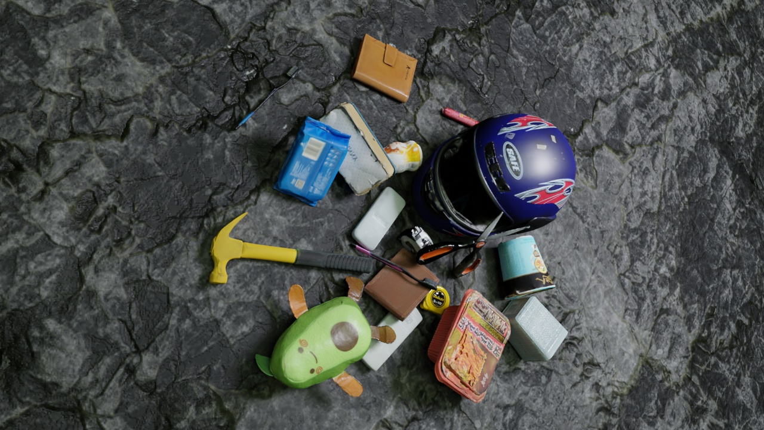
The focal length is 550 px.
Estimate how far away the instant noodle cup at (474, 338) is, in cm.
107.8
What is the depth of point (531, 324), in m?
1.12
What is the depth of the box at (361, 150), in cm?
105.1
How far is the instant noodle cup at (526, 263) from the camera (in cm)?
118.3
